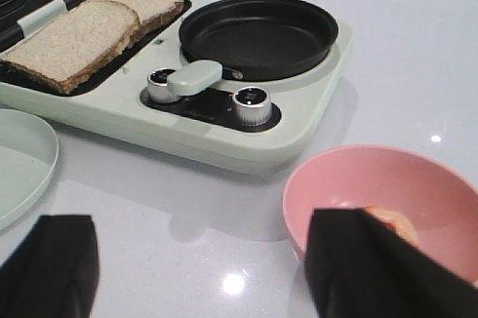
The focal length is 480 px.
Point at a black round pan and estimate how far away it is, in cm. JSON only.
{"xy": [265, 38], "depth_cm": 53.1}
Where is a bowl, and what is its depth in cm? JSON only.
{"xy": [359, 176], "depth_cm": 37.0}
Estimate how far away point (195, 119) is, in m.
0.41
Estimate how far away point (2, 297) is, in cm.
7.9
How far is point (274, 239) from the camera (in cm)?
37.9
